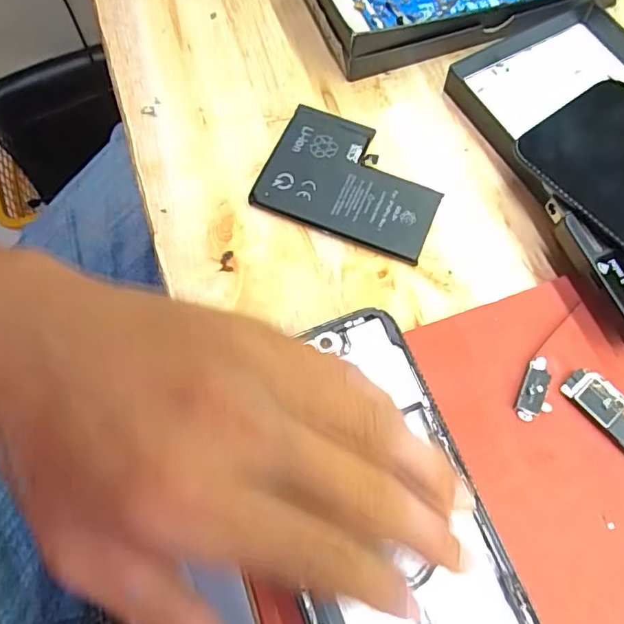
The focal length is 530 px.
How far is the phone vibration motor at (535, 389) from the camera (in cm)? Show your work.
Edge pixels: (530, 360), (532, 420)
True size ≈ 2.5 cm
Apparent size = √((532 − 530)² + (420 − 360)²) = 60 px
Depth = focal length × true size / apparent size = 530 × 2.5 / 60 = 22.1 cm
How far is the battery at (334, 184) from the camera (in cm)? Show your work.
Edge pixels: (272, 151), (437, 211)
True size ≈ 8.9 cm
Apparent size = √((437 − 272)² + (211 − 151)²) = 176 px
Depth = focal length × true size / apparent size = 530 × 8.9 / 176 = 26.8 cm
